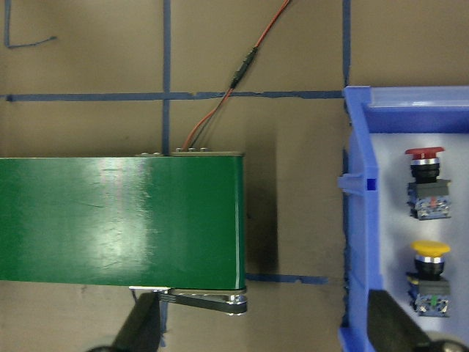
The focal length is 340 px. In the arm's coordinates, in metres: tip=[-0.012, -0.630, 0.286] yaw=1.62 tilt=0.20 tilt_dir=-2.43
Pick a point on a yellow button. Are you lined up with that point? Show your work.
Yellow button: pixel (427, 248)
Going straight down, the gripper lands at: (273, 234)
Offset right in the image: about 0.166 m
Offset up in the image: about -0.011 m
Image right, in the arm's axes = (cos(yaw), sin(yaw)) = (cos(1.62), sin(1.62)) = (-0.049, 0.999)
Image up, in the arm's axes = (-sin(yaw), cos(yaw)) = (-0.999, -0.049)
Move = offset right * image right + offset up * image up = 0.166 * (-0.049, 0.999) + (-0.011) * (-0.999, -0.049) = (0.003, 0.166) m
New position = tip + move = (-0.012, -0.630) + (0.003, 0.166) = (-0.009, -0.464) m
Length of the move = sqrt(0.003^2 + 0.166^2) = 0.166 m
Lined up (within 0.02 m)? 0.166 >= 0.02, so no
